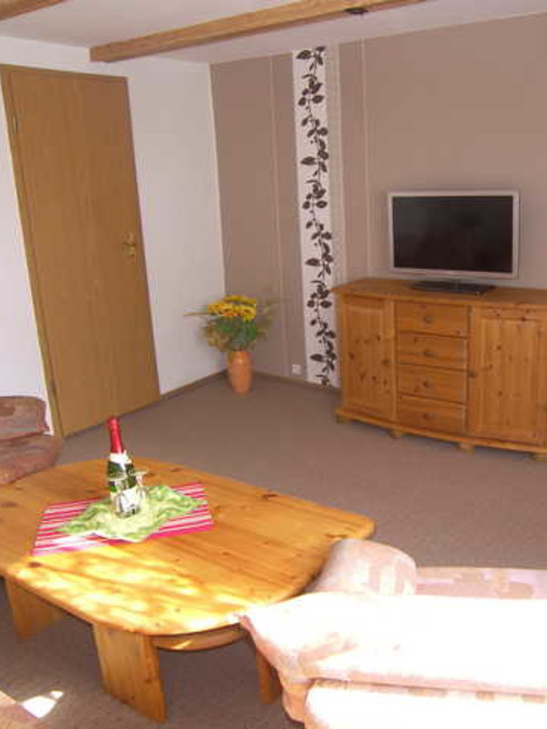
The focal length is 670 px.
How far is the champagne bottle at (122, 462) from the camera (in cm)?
199.7
